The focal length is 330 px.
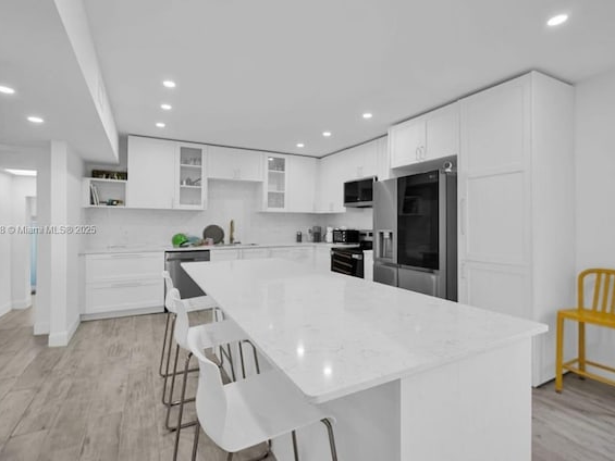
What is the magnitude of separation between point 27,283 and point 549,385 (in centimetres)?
632

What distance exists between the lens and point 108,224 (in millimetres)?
4551

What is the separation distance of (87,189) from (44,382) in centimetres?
251

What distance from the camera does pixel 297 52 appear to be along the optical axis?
2276 millimetres

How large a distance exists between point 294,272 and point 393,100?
1923 mm

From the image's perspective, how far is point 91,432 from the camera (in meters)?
1.91

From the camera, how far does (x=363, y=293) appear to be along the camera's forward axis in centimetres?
173

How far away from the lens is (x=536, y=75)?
8.17ft

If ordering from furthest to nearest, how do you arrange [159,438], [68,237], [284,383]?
[68,237] > [159,438] > [284,383]

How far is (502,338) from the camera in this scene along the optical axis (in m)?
1.05

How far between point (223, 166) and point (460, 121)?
3.29 metres

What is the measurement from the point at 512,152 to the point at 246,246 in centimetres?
351

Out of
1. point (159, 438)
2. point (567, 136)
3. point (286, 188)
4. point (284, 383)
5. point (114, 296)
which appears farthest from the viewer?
point (286, 188)

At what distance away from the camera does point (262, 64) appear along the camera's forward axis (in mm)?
2452

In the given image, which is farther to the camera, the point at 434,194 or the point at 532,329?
the point at 434,194

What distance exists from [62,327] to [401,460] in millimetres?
3624

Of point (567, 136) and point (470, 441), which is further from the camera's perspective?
point (567, 136)

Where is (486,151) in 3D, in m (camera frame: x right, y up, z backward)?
(1.49, 0.66, -2.77)

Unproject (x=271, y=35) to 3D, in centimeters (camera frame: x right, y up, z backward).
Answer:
(-23, 124, -207)

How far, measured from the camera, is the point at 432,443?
951mm

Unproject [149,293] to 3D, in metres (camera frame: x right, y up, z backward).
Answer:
(-2.09, -0.82, -4.30)

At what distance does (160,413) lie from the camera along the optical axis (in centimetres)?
210

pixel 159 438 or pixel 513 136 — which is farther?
pixel 513 136
